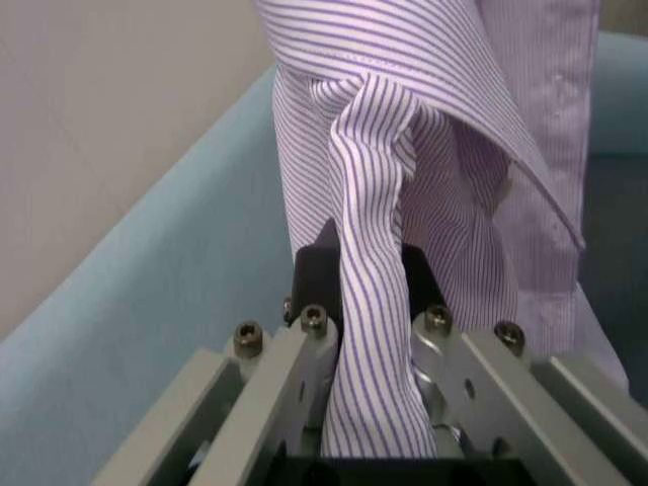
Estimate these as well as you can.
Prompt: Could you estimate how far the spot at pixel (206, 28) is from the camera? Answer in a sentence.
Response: Measured from the camera, the spot at pixel (206, 28) is 64.2 centimetres away.

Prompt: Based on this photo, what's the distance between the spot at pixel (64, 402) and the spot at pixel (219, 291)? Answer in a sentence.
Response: The 3D distance between the spot at pixel (64, 402) and the spot at pixel (219, 291) comes to 22.6 centimetres.

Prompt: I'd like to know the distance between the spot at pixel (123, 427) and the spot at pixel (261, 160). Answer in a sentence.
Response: The estimated distance from the spot at pixel (261, 160) to the spot at pixel (123, 427) is 37.8 centimetres.

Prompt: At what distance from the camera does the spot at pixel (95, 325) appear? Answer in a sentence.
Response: From the lens, the spot at pixel (95, 325) is about 44.1 centimetres away.

